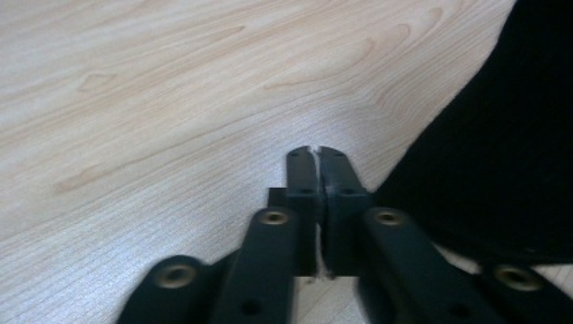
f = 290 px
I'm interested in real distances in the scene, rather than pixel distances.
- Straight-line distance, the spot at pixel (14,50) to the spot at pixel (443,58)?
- It comes to 284 millimetres.
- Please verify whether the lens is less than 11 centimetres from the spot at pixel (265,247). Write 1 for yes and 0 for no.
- 1
